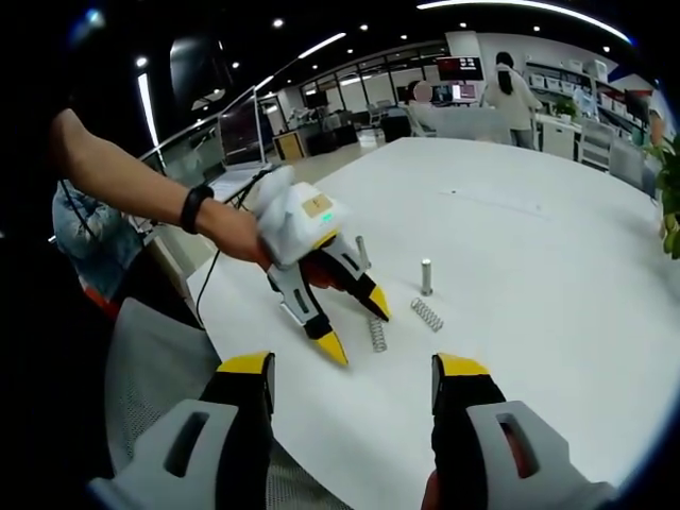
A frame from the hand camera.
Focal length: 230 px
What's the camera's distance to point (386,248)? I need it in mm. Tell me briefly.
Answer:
Roughly 394 mm from the viewpoint.
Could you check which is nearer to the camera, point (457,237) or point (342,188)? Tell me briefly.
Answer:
Point (457,237) sits closer.
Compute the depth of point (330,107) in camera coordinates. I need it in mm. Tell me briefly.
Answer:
I'd say 4902 mm.
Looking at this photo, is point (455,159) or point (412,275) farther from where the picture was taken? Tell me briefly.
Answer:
Probably point (455,159).
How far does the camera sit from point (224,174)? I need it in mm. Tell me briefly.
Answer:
721 mm or so.
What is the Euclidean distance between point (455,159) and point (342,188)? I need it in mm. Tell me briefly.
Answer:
That's roughly 407 mm.
